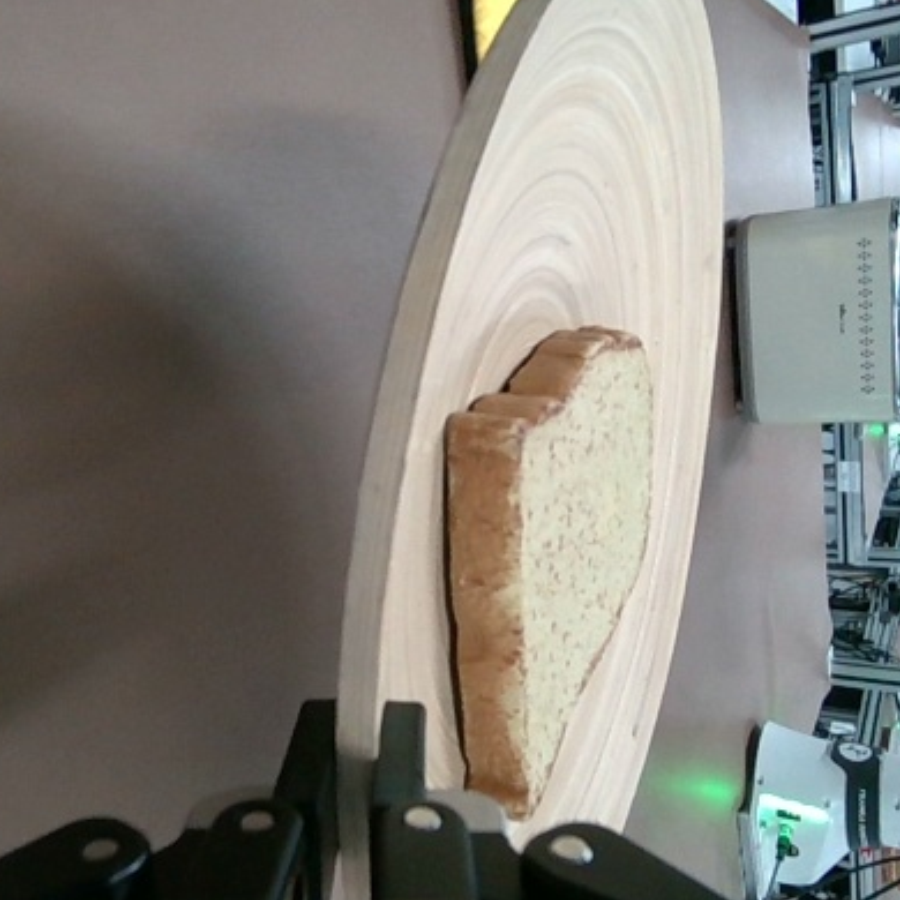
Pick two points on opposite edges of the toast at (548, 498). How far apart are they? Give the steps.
Actual span ≈ 12.7 cm
Endpoints: (548, 338), (548, 783)
Span in pixels = 783 − 338 = 445 px
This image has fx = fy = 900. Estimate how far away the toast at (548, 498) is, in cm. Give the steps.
Depth = focal length × actual span / span in pixels = 900 × 12.7 / 445 = 25.7 cm
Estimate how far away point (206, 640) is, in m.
0.339
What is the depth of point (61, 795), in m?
0.285
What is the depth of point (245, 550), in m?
0.358
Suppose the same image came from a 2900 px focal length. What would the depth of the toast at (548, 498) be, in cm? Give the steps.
Depth = focal length × actual span / span in pixels = 2900 × 12.7 / 445 = 82.8 cm
